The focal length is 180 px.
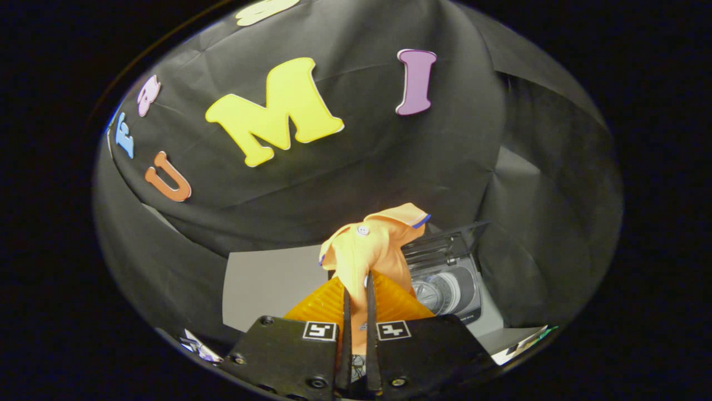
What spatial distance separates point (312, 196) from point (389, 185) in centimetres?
33.1

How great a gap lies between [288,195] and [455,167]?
707mm

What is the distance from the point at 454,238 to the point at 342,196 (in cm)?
50.0

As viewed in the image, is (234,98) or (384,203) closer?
(234,98)

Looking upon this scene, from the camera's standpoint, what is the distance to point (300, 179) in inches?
23.45

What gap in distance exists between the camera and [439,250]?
16.05 inches

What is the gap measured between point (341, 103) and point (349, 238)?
41.9 centimetres

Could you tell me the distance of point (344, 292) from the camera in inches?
4.13

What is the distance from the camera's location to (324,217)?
0.840 m

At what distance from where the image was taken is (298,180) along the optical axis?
1.965ft

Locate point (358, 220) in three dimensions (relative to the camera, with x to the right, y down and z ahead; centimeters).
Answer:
(-1.4, 10.4, 94.4)

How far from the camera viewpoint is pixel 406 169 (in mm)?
719

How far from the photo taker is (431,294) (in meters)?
0.711

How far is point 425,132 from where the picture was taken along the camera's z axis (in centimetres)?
58.3

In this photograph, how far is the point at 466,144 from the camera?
0.581m

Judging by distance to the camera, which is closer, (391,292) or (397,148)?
(391,292)

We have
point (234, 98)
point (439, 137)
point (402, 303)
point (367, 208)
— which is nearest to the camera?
point (402, 303)

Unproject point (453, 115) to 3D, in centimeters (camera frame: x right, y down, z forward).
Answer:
(32.8, -35.5, 49.9)

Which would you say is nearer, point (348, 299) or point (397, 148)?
point (348, 299)

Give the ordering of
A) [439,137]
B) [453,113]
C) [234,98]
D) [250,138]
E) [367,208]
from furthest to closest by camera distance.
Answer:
1. [367,208]
2. [439,137]
3. [453,113]
4. [250,138]
5. [234,98]

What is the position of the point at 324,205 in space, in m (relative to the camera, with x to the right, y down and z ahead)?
(-0.160, 0.011, 0.762)

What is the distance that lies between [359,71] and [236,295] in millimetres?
746

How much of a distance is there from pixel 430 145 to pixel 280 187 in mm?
602
